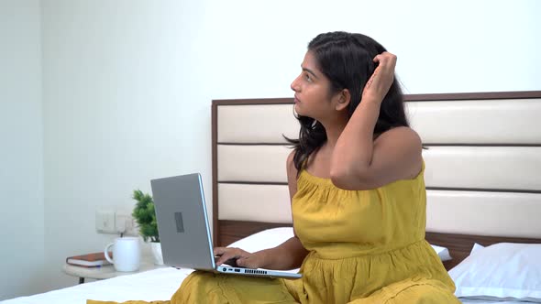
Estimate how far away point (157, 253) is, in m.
3.059
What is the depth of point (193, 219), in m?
1.486
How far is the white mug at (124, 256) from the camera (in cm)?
296.9
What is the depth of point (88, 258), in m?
3.094
